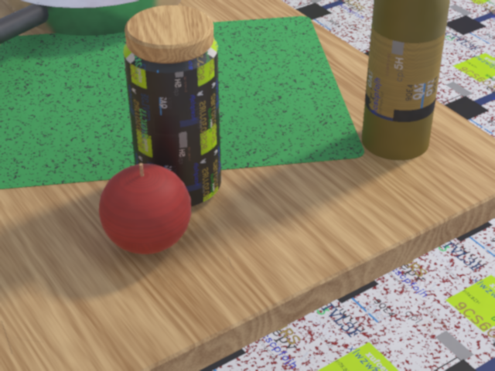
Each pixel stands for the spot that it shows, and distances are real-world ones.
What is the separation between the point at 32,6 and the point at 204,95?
1.061 feet

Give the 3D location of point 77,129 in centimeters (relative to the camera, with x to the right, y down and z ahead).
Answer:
(-15.4, -5.1, 82.2)

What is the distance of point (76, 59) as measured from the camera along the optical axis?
0.92 meters

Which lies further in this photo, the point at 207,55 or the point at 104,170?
the point at 104,170

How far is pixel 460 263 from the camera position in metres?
1.85

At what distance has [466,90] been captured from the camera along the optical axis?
2373 mm

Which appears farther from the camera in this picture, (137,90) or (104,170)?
(104,170)

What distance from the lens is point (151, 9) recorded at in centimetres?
68.1

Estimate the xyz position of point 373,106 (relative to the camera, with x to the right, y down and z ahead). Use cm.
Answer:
(10.6, -6.7, 76.6)

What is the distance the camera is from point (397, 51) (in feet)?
2.36

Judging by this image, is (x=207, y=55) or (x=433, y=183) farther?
(x=433, y=183)

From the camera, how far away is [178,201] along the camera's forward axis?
0.66 m

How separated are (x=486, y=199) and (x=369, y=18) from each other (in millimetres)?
2019

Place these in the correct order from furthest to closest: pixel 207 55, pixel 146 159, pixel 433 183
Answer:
1. pixel 433 183
2. pixel 146 159
3. pixel 207 55

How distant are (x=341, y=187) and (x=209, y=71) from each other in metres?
0.16

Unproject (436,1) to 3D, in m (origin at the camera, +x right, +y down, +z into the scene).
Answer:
(0.146, -0.142, 0.699)

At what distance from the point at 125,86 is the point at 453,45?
184.2cm

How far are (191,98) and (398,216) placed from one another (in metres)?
0.19

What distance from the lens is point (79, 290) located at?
2.171ft

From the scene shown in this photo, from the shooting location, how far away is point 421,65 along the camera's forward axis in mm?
727

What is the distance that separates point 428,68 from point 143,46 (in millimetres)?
238

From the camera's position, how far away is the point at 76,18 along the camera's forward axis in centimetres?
92.9

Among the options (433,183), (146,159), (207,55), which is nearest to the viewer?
(207,55)
